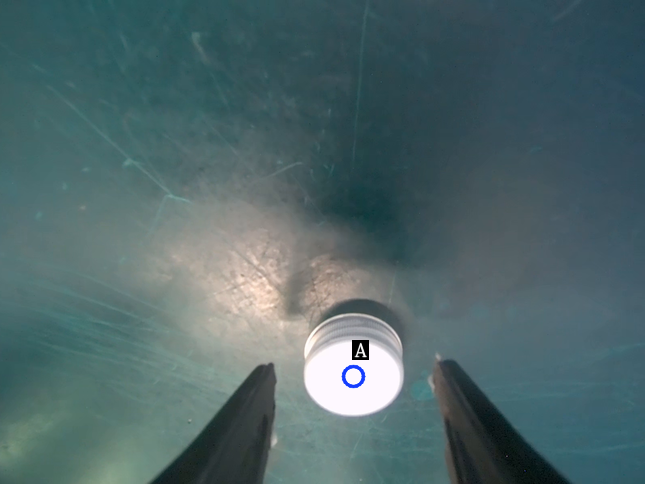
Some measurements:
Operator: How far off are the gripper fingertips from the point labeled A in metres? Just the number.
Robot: 0.010
